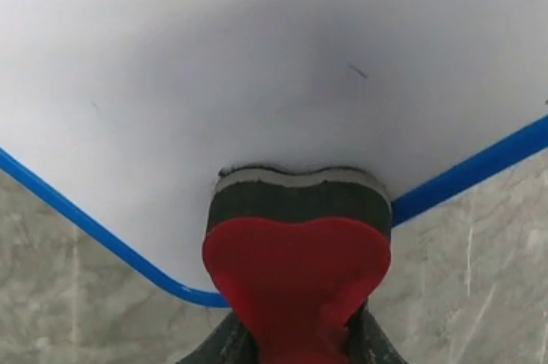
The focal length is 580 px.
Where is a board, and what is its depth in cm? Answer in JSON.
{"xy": [304, 12], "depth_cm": 10.4}
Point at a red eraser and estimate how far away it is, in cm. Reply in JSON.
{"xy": [296, 271], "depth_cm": 12.4}
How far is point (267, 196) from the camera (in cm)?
11.9
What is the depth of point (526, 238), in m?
0.256
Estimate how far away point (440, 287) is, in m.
0.243
